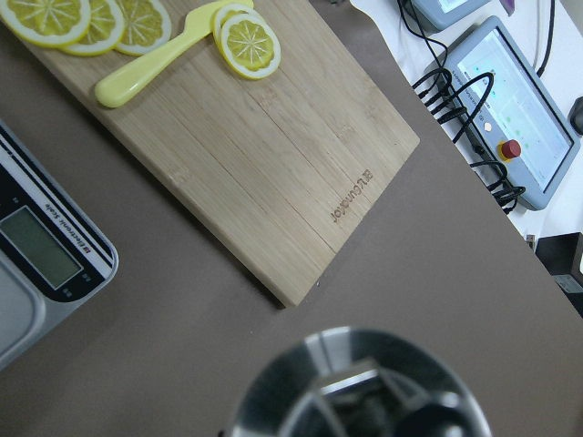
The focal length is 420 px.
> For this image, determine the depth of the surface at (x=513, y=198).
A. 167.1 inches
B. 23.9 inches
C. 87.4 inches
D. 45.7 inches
B.
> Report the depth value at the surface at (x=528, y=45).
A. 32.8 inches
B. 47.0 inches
A.
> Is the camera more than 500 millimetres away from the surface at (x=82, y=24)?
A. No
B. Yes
A.
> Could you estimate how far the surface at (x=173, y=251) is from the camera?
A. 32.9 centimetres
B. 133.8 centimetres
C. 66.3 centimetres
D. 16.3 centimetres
A.
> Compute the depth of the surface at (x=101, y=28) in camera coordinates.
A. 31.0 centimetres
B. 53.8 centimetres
A.
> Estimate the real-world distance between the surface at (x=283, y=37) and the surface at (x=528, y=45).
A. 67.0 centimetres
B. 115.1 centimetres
A.
